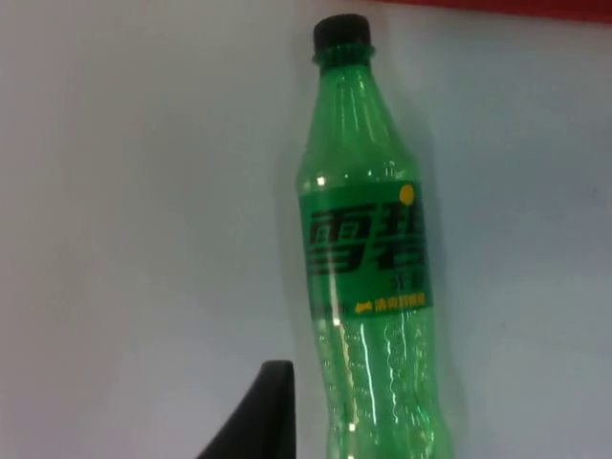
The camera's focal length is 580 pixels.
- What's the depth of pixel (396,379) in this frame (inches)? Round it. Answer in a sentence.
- From the lens, pixel (396,379) is about 11 in away.
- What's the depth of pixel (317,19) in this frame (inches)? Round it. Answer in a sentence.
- From the lens, pixel (317,19) is about 13 in away.
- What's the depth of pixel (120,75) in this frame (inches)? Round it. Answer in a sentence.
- From the lens, pixel (120,75) is about 13 in away.
